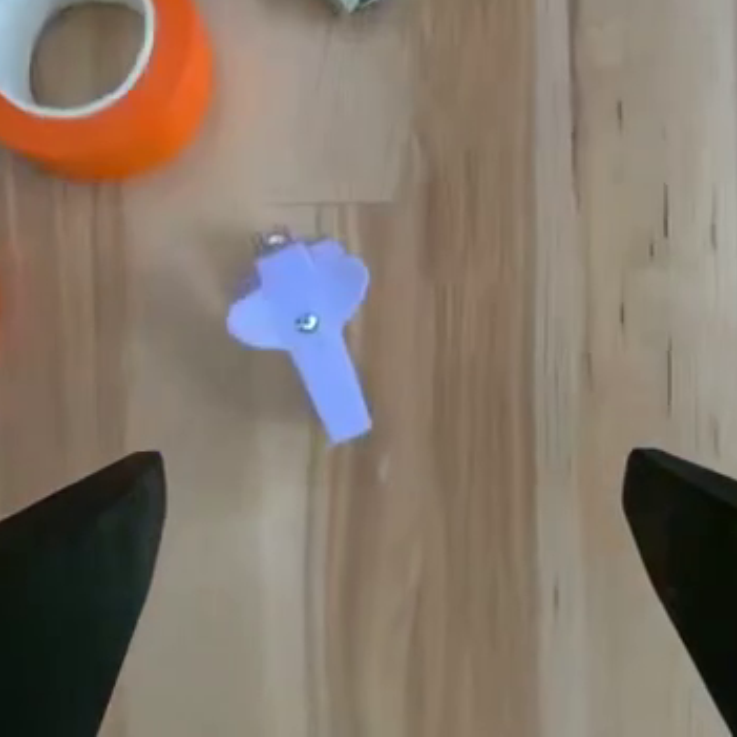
Toward which side of the picture must the orange tape roll at pixel [80, 68] be pushed to come into line with the gripper? Answer: Right.
Which sideways direction should the gripper take to stay clear of the purple staple remover at pixel [311, 347]? Answer: Right.
Gripper should approach the orange tape roll at pixel [80, 68]. Up or down in the image? Answer: Up.
Does a forward translation of 8.4 cm leave the gripper's fingertips short of the point level with the purple staple remover at pixel [311, 347]? Return a boolean. Answer: False
Which way, up or down in the image, would the orange tape roll at pixel [80, 68] have to slide to end up at the purple staple remover at pixel [311, 347]? Answer: Down.
